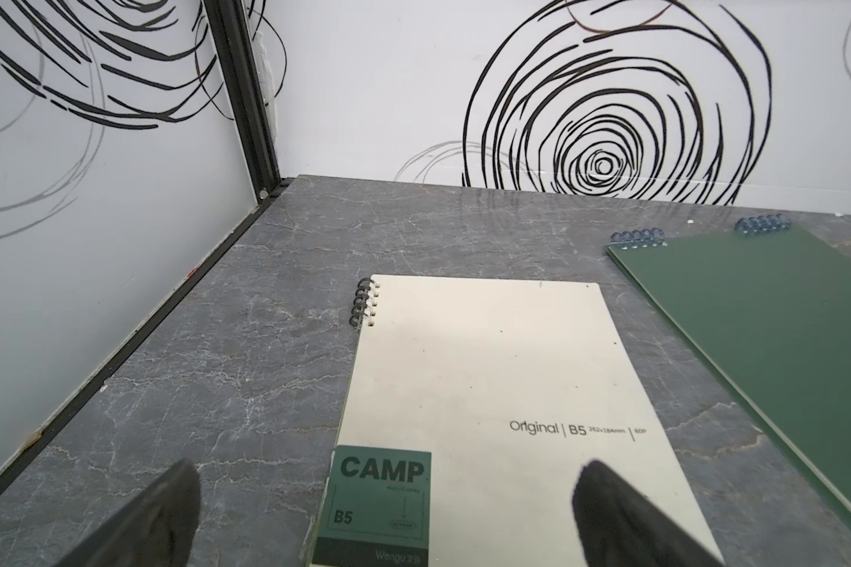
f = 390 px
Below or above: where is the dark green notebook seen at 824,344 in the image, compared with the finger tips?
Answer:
In the image, the dark green notebook seen at 824,344 is above the finger tips.
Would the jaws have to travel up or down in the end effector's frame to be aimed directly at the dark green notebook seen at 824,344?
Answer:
You'd move down.
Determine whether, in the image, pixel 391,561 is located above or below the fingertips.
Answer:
In the image, pixel 391,561 is below the fingertips.
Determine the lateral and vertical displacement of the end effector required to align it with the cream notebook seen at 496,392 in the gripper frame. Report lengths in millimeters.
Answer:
Shift 66 millimetres right and 96 millimetres down.
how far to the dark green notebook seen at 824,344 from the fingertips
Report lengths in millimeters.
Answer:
About 342 millimetres.
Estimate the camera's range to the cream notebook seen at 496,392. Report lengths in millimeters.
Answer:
Roughly 244 millimetres.
